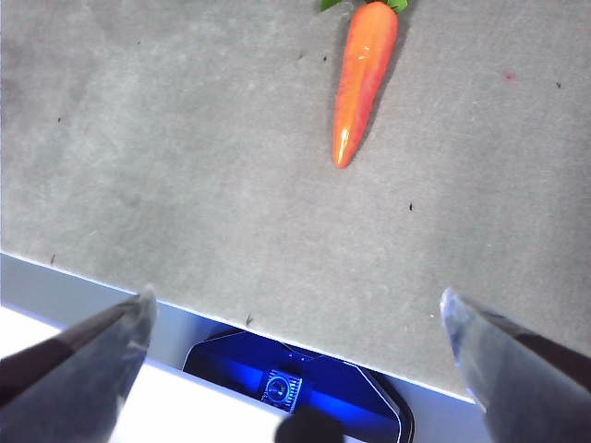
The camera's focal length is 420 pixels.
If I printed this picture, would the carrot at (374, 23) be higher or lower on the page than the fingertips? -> In the picture, the carrot at (374, 23) appears higher than the fingertips.
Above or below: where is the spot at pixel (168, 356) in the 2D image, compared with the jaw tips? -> In the 2D image, the spot at pixel (168, 356) is below the jaw tips.
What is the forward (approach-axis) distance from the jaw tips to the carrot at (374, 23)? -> Still 26.3cm.
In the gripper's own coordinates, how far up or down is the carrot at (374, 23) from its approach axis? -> It's 9.9cm up.
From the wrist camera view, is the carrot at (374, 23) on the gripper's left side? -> nope
